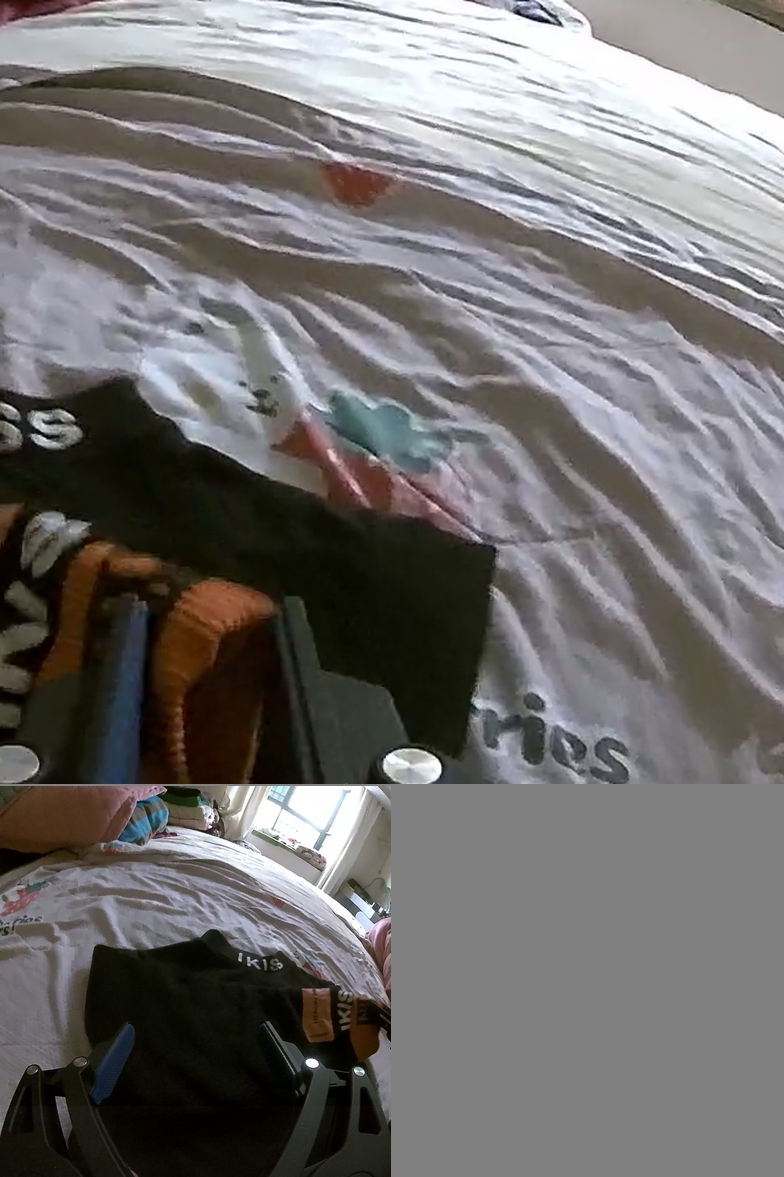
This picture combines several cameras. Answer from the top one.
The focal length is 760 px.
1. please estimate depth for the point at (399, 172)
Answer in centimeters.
51.9 centimeters
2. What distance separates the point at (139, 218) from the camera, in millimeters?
394 millimeters
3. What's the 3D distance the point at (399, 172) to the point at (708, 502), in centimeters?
31.6 centimeters
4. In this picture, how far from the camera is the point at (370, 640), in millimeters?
211 millimeters
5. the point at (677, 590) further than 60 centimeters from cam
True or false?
False
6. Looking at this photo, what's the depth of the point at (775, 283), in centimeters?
54.6 centimeters
